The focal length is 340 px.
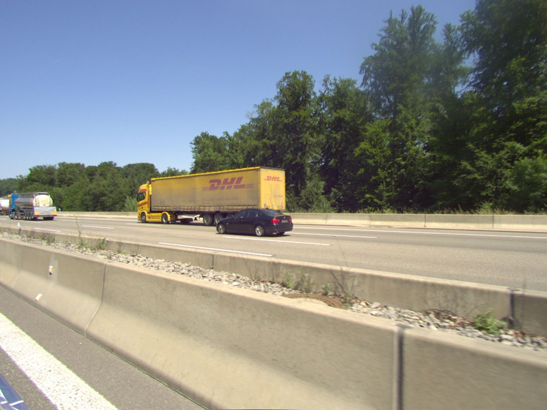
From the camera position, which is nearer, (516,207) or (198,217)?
(198,217)

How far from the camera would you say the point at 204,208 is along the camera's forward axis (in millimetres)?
25779

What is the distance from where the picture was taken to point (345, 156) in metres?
67.7

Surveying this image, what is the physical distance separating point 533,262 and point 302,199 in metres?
14.2

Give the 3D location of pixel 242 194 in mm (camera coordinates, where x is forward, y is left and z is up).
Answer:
(23187, 2149, 661)

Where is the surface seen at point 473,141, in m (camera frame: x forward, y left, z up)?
(37.92, -21.67, 6.70)

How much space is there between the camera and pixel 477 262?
8874 millimetres

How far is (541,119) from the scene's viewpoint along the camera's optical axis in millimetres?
35058

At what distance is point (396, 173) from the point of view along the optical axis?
1957 inches

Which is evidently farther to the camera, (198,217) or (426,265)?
(198,217)

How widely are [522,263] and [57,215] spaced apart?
45.1 m

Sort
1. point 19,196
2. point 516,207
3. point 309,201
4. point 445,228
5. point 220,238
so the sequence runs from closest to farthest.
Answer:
point 220,238 → point 445,228 → point 309,201 → point 516,207 → point 19,196

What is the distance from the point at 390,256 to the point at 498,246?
4848 millimetres

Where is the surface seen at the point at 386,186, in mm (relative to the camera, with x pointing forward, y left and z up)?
(50255, -16390, 2563)

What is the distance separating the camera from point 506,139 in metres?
35.9

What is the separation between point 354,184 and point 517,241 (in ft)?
137

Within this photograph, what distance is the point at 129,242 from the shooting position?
15145mm

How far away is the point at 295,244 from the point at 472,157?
32519 mm

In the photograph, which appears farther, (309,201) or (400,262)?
(309,201)

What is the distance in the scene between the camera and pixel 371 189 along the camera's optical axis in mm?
51743

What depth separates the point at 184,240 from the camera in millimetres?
16097

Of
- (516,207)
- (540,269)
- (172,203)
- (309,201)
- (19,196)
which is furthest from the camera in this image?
(19,196)

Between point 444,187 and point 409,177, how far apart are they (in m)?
8.92
